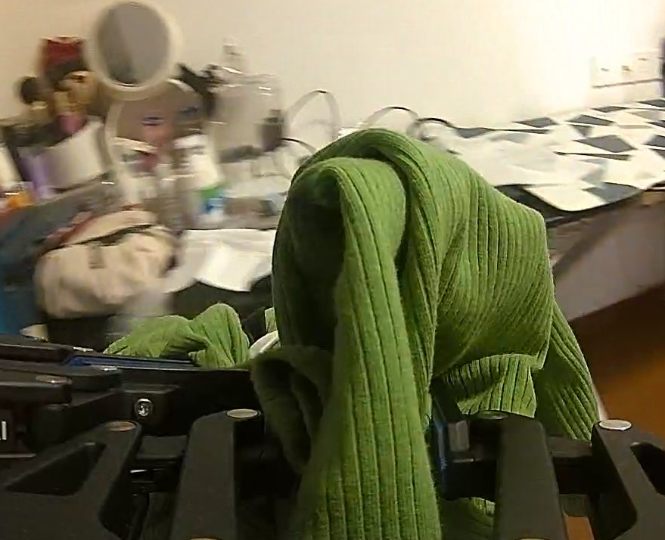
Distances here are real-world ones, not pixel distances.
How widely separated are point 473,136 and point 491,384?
3.917 feet

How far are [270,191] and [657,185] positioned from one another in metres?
0.668

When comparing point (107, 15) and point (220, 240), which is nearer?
point (220, 240)

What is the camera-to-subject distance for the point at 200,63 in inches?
43.28

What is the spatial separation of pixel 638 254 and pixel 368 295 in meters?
1.741

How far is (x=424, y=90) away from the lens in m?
1.256

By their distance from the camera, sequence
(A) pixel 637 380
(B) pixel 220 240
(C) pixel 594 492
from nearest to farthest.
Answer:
1. (C) pixel 594 492
2. (B) pixel 220 240
3. (A) pixel 637 380

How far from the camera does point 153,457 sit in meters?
0.084

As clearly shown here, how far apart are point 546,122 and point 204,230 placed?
87.7 centimetres

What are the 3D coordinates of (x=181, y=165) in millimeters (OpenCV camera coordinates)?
(-270, -185, 969)

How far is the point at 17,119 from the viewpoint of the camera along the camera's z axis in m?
0.965

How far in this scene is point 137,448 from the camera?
3.36 inches

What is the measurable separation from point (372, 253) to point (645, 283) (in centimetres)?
181.4

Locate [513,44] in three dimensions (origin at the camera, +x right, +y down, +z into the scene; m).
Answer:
(0.445, -0.563, 1.270)

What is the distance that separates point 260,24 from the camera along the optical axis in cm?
110.7

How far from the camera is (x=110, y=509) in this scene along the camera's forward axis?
0.222 ft

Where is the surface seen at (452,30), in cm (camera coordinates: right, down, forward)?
(27.6, -56.4, 121.9)

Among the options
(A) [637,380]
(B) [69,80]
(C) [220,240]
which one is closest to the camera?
(C) [220,240]

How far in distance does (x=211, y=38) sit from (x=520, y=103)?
0.772 meters

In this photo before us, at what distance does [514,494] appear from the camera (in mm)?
69

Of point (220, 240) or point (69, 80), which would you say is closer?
point (220, 240)

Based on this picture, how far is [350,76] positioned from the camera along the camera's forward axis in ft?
3.926

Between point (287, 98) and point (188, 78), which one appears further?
point (287, 98)
